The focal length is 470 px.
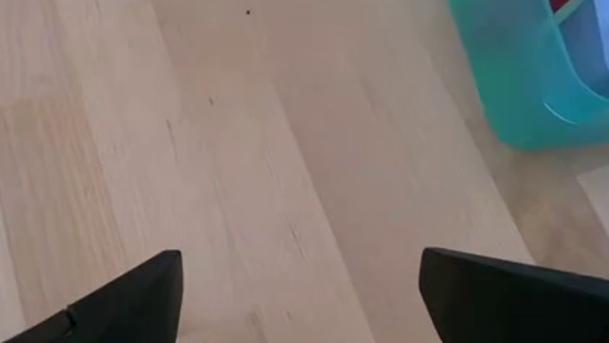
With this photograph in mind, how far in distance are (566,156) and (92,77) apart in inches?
10.07

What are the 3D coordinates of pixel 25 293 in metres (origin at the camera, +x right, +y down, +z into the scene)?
(-0.120, 0.052, 0.188)

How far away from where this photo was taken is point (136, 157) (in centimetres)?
21.9

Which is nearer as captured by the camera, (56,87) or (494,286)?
(494,286)

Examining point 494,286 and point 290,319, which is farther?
point 290,319

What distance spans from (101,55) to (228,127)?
75 millimetres

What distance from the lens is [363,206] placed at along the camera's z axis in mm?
235

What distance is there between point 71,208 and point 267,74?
0.389 ft

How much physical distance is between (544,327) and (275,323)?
0.152 m

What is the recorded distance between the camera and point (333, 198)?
23.3 cm

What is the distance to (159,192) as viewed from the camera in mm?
216

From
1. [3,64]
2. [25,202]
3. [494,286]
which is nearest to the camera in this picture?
[494,286]

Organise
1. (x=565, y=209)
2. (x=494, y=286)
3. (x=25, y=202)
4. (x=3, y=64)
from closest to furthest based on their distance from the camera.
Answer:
(x=494, y=286) < (x=25, y=202) < (x=3, y=64) < (x=565, y=209)

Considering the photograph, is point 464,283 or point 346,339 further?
point 346,339

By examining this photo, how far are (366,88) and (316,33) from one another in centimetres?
4.2

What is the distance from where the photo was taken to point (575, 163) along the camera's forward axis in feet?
0.883

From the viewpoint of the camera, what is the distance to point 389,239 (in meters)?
0.232

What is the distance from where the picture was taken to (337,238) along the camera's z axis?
0.743 ft

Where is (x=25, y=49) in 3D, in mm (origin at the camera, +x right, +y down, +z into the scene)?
(-141, -61, 226)

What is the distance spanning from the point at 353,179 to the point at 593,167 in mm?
138

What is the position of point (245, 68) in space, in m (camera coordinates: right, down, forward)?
(-0.032, -0.054, 0.248)

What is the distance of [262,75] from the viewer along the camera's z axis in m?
0.248

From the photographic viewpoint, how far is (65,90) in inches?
8.79
